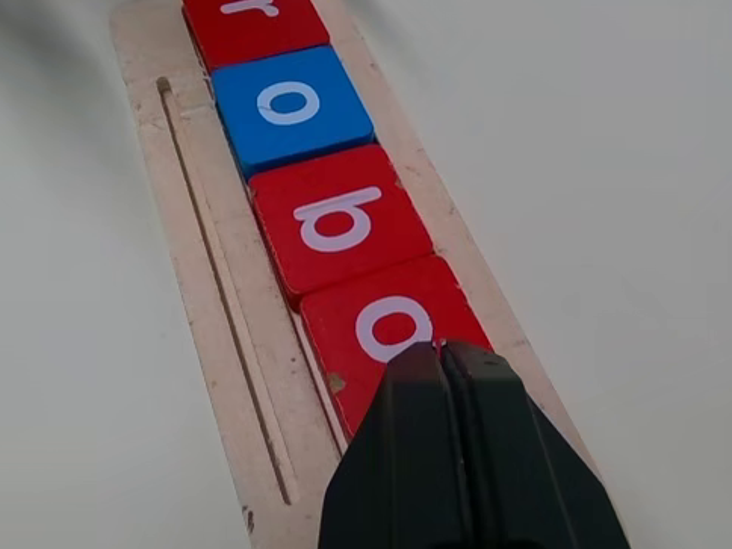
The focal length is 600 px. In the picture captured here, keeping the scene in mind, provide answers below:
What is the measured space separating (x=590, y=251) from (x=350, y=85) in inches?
2.92

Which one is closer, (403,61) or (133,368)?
(133,368)

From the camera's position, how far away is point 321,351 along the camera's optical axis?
10.3cm

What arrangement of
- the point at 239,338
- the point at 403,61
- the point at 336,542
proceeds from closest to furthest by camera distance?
the point at 336,542 < the point at 239,338 < the point at 403,61

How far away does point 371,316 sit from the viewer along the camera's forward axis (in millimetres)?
107

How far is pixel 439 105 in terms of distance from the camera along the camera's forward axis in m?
0.179

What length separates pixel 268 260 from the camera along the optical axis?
0.121 metres

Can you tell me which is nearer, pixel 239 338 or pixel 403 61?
pixel 239 338

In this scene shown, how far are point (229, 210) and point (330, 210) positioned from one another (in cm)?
2.2

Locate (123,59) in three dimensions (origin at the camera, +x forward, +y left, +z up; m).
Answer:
(0.150, 0.060, 0.053)

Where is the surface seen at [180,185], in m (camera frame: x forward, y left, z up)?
(0.131, 0.040, 0.019)

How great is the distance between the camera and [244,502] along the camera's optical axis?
0.317 feet

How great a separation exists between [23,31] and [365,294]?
0.492 ft

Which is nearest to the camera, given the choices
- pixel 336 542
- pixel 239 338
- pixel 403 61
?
pixel 336 542

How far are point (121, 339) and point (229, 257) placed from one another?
0.127 ft

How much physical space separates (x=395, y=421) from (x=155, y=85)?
0.113m

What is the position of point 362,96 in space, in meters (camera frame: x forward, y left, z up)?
(0.148, 0.001, 0.043)

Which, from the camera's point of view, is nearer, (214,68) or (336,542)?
(336,542)

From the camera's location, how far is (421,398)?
0.072 metres

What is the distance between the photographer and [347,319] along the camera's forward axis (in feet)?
0.352

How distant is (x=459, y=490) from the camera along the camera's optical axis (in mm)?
62

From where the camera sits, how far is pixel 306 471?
0.319 feet
